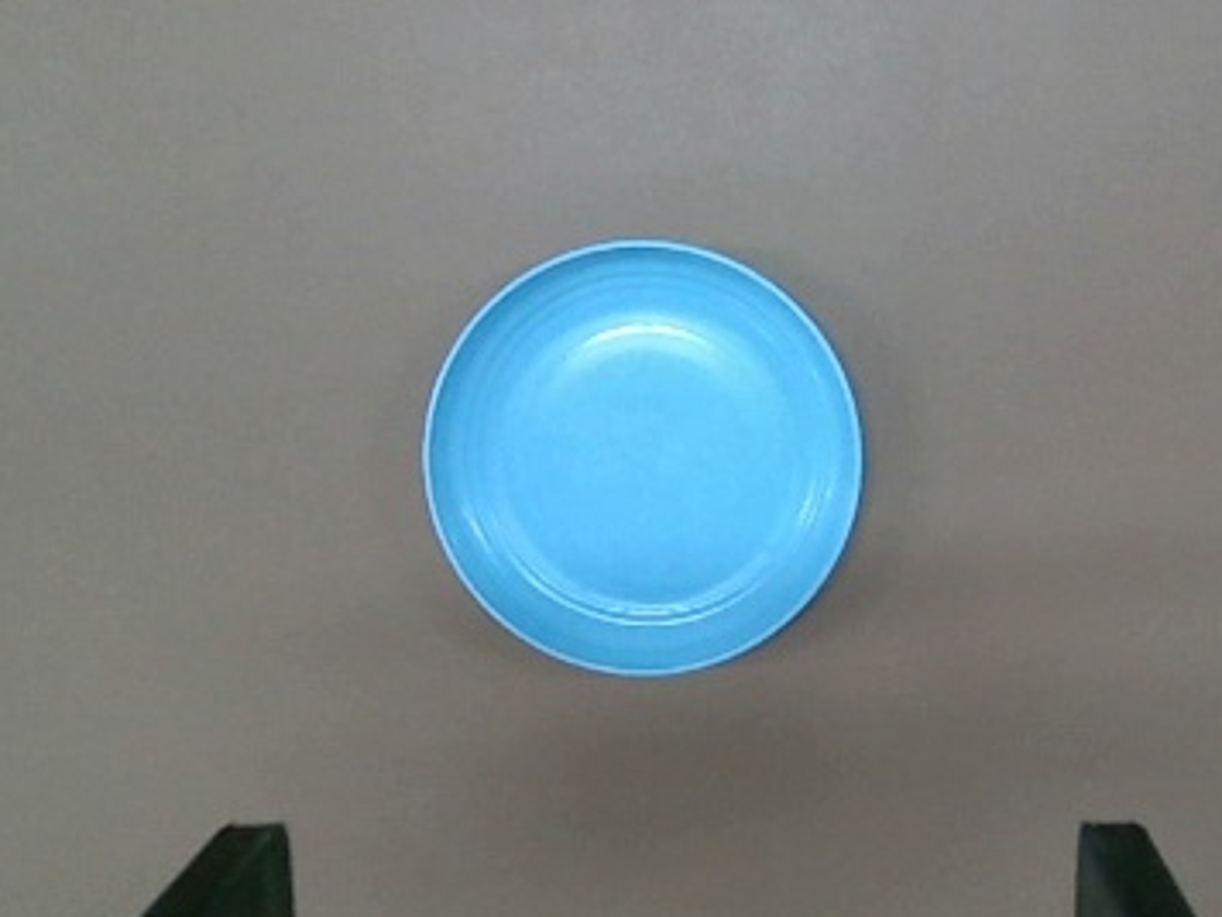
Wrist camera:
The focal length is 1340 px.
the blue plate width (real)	7.7 in.
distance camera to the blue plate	24.3 in.
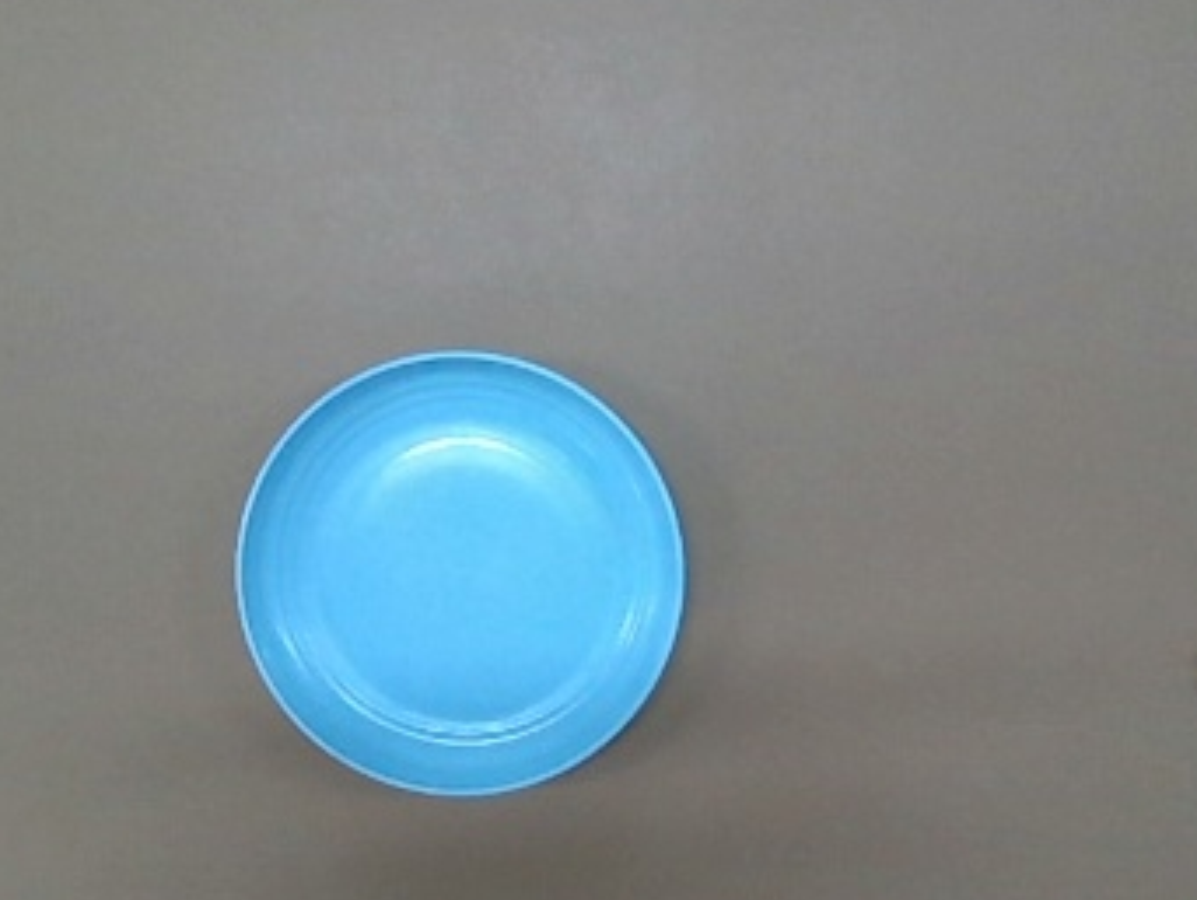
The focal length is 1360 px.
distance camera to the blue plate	24.3 in.
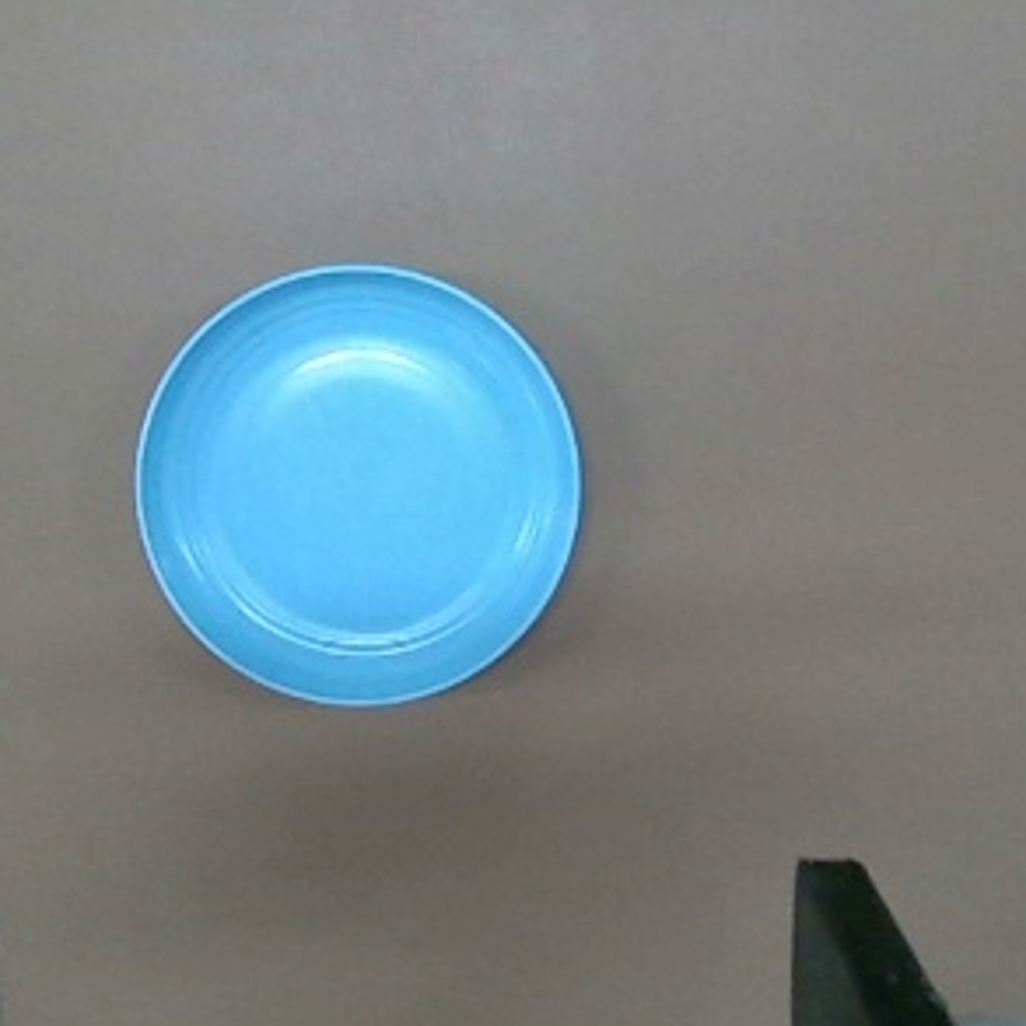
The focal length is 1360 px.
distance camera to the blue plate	24.5 in.
